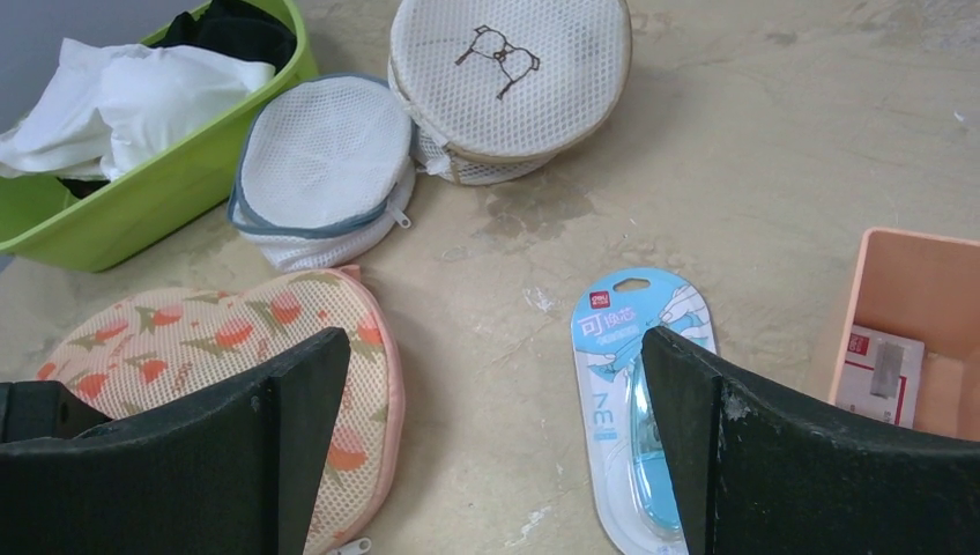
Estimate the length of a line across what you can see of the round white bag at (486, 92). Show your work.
Real size ~ 15.2 cm
Edge pixels: (395, 92), (621, 92)
Size in pixels = 621 - 395 = 226 px
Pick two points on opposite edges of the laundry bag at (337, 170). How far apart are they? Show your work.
Real size ~ 15.1 cm
Edge pixels: (237, 176), (414, 167)
Size in pixels = sqrt((414 - 237)**2 + (176 - 167)**2) = 177 px
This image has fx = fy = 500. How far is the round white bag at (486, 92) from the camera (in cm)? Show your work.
Depth = focal length * real size / size in pixels = 500 * 15.2 / 226 = 33.6 cm
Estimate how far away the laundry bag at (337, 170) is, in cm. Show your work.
Depth = focal length * real size / size in pixels = 500 * 15.1 / 177 = 42.7 cm
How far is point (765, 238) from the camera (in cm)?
30.2
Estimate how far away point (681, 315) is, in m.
0.29
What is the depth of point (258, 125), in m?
0.43
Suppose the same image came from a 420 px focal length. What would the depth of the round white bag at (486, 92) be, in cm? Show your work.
Depth = focal length * real size / size in pixels = 420 * 15.2 / 226 = 28.2 cm
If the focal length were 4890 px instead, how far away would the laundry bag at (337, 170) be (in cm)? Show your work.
Depth = focal length * real size / size in pixels = 4890 * 15.1 / 177 = 417.2 cm
